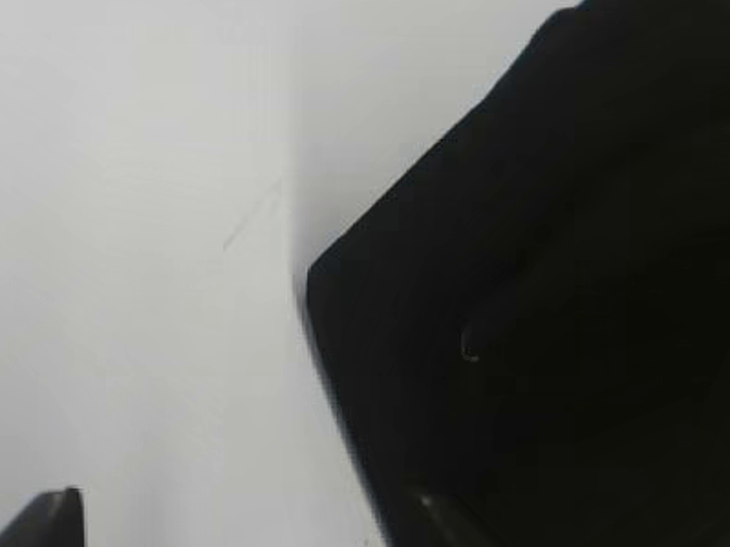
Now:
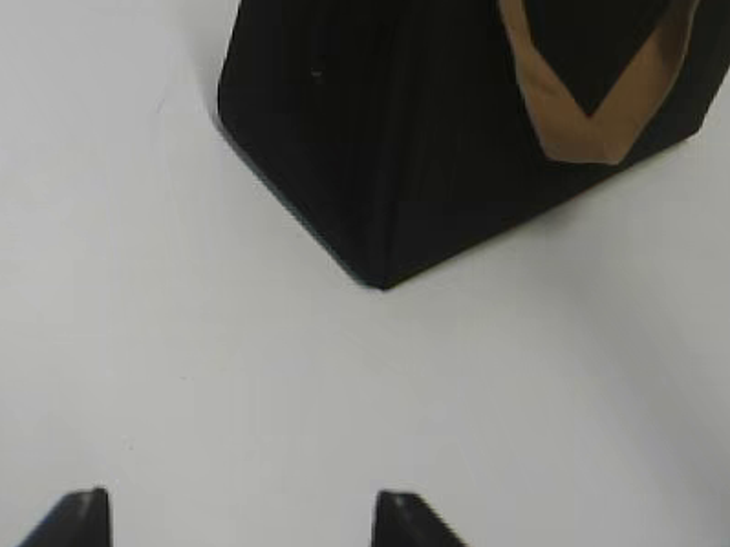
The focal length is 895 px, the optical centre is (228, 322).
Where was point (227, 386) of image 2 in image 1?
out of view
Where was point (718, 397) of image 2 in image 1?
out of view
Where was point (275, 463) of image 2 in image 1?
out of view
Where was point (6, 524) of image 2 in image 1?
out of view
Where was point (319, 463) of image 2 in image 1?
out of view
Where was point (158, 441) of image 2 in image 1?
out of view
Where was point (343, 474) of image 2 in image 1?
out of view
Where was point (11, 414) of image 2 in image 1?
out of view
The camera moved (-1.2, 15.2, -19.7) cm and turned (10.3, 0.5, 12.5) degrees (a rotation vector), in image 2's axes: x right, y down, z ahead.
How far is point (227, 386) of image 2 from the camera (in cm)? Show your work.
Same point in image 1: out of view, so can't triangulate
Estimated depth ≈ 41.1 cm
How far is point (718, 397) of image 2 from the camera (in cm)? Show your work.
Same point in image 1: out of view, so can't triangulate
Estimated depth ≈ 43.8 cm
